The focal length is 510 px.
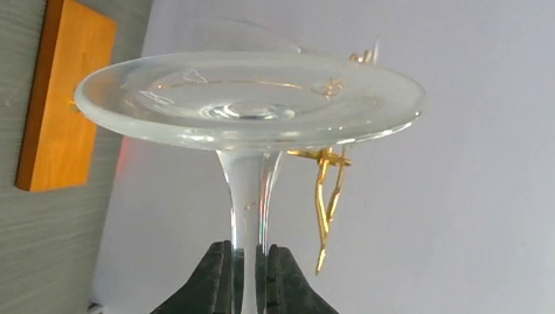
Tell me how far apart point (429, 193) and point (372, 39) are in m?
0.245

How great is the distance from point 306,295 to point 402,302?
72.1 cm

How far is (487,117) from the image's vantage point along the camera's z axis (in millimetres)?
750

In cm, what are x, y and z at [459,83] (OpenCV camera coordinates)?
(26.4, -10.6, 75.5)

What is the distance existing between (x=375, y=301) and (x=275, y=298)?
2.362ft

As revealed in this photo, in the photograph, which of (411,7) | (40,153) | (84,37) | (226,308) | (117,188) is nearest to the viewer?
(226,308)

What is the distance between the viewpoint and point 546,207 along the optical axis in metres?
0.743

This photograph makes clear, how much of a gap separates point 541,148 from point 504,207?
0.098m

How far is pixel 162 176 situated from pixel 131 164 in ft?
0.182

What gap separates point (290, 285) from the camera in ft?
0.353

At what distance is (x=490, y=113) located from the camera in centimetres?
74.9

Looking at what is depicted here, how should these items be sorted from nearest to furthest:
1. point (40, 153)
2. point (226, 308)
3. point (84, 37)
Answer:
1. point (226, 308)
2. point (40, 153)
3. point (84, 37)

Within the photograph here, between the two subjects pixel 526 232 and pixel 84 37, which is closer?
pixel 84 37

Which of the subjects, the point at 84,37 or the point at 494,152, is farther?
the point at 494,152

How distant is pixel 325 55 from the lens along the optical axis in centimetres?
78.1

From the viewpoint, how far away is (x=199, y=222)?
80.8cm

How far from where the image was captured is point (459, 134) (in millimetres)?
755

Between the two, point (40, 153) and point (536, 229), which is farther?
point (536, 229)

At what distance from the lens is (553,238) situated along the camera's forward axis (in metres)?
0.742

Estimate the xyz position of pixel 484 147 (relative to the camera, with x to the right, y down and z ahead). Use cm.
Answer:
(30.1, -1.3, 75.0)

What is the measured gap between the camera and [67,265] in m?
0.689

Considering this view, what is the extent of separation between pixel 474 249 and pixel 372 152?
209mm

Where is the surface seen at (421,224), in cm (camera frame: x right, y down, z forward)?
(21.6, 10.3, 76.4)
